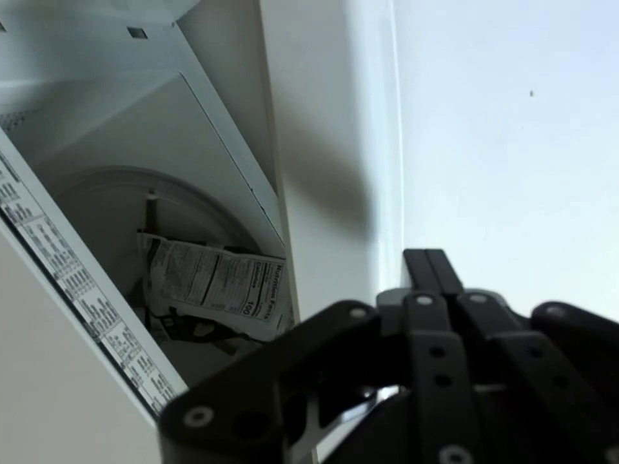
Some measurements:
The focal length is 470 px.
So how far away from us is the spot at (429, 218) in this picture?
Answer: Depth: 48.6 centimeters.
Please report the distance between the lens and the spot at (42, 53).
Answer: The spot at (42, 53) sits about 27.2 centimeters away.
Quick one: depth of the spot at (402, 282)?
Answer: It's roughly 15.3 centimeters from the lens.
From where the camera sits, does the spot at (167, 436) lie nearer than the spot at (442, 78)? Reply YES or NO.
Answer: YES
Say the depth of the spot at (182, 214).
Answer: It's about 48.1 centimeters away.
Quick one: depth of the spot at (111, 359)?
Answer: About 23.7 centimeters from the camera.
